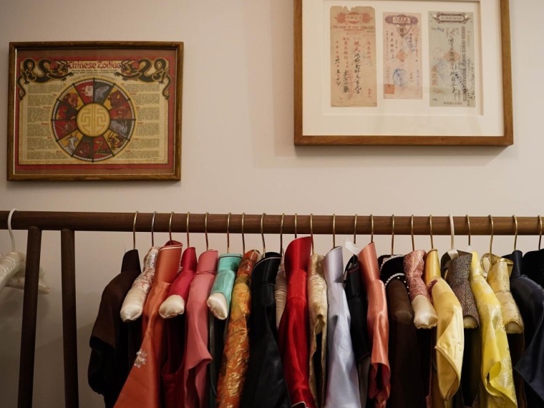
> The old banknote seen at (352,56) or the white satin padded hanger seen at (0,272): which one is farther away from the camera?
old banknote
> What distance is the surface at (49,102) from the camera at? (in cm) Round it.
165
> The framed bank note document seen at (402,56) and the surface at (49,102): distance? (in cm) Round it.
96
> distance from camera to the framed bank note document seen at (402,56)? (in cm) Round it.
166
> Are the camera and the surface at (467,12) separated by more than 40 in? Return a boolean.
True
